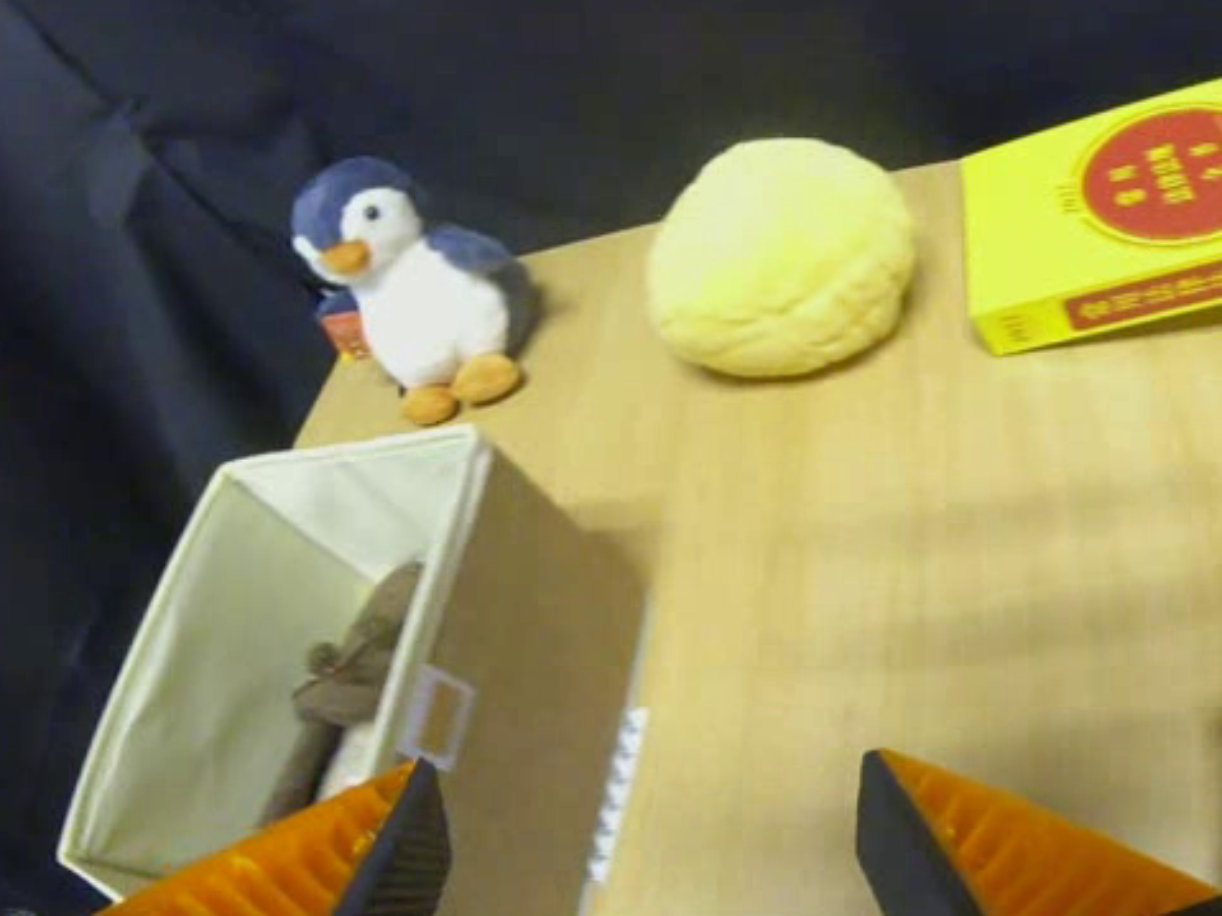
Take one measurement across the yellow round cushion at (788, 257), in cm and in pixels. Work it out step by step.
Real size ≈ 15.6 cm
Opposite edges: (649, 257), (914, 257)
Apparent size = 914 - 649 = 265 px
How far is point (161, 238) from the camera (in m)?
0.89
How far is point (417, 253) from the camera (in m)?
0.58
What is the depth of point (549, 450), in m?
0.58
